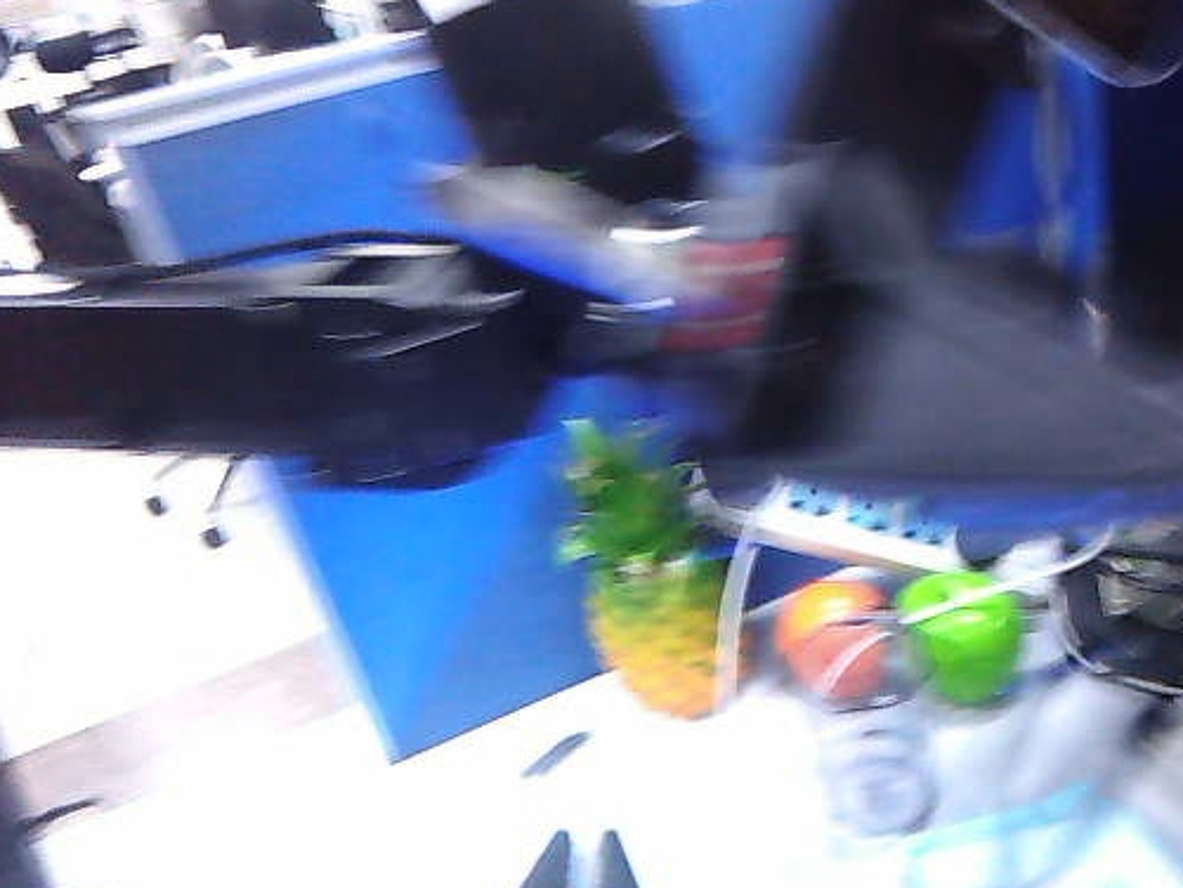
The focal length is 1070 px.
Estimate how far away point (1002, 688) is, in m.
0.685
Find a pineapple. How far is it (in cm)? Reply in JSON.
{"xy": [652, 598], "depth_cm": 68.0}
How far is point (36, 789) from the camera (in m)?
2.172
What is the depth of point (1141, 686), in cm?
66.7
